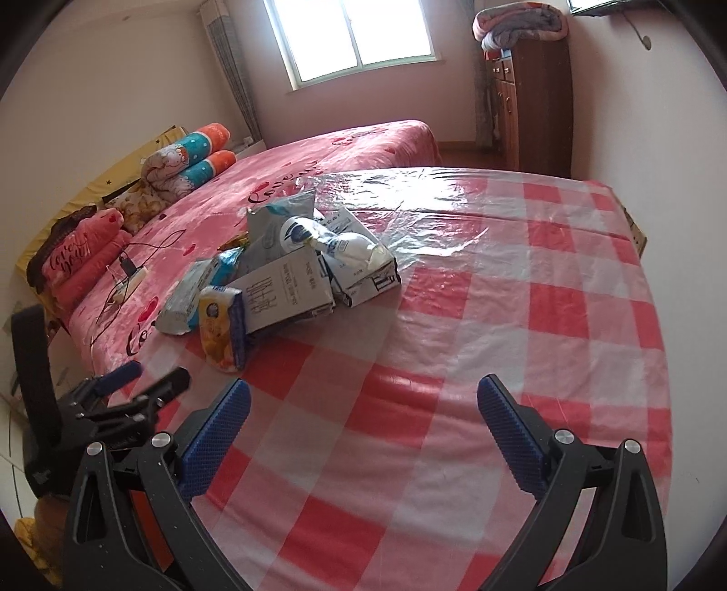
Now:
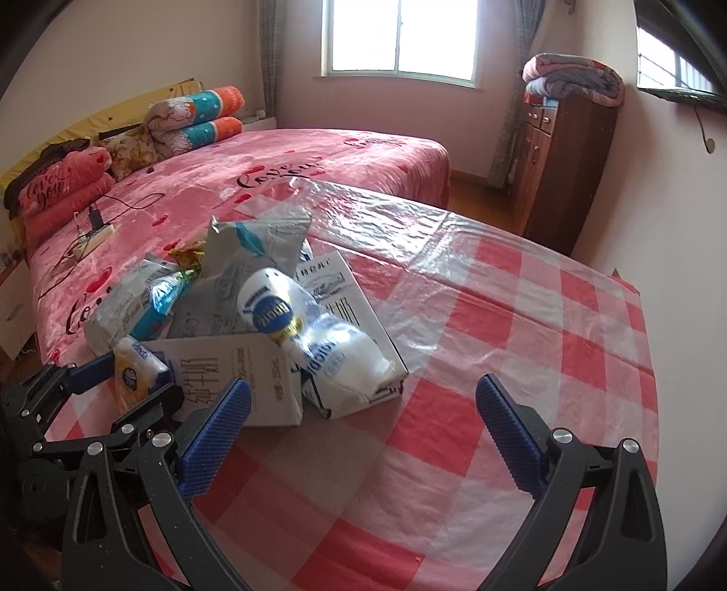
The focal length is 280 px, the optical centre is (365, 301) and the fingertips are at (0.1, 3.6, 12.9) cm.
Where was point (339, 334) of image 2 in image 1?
[346, 235]
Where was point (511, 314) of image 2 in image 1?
[481, 218]
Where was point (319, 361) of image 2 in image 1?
[333, 244]
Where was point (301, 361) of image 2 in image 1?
[325, 250]
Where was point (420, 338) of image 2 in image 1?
[412, 246]
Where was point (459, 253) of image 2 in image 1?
[436, 191]
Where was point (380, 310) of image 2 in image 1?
[381, 238]
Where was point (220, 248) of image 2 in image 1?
[258, 222]
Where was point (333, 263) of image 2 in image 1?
[341, 213]
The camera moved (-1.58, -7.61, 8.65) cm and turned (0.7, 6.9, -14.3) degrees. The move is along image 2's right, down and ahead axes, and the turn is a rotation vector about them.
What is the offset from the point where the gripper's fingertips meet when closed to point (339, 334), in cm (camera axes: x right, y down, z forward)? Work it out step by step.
Same point in image 1: (346, 235)
Lens distortion: small
With the camera's turn undone = (346, 235) rotated by (-0.7, -6.9, 14.3) degrees = (329, 231)
Disparity in y = 231 - 334 = -103 px
Pixels from centre = 231 - 301 = -70 px
Depth = (focal length * move down - pixels from centre * move ahead) / disparity = (280 * (-7.61) - (-70) * 8.65) / (-103) = (-2130.8 - (-605.5)) / (-103) = -1525.3 / (-103) = 14.8 cm
Right of the camera = (x - centre x) * depth / focal length = (339 - 365) * 14.8 / 280 = -1.4 cm
Down from the camera = (y - centre y) * depth / focal length = (334 - 301) * 14.8 / 280 = 1.7 cm
From the fingertips = (right, down, depth) - fingertips = (-1.4, 1.7, 14.8) - (0.1, 3.6, 12.9) = (-1.5, -1.9, 1.9) cm
If I closed now, would that point be between the fingertips? no
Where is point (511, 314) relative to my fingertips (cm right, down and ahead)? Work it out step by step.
Same point in image 1: (481, 218)
Lens distortion: too large to triangulate
Depth: about 23.7 cm
Right of the camera: about 13.7 cm
Down from the camera: about 1.2 cm
From the fingertips = (right, down, depth) - fingertips = (13.7, 1.2, 23.7) - (0.1, 3.6, 12.9) = (13.6, -2.4, 10.8) cm
If I closed now, would that point be between the fingertips? no
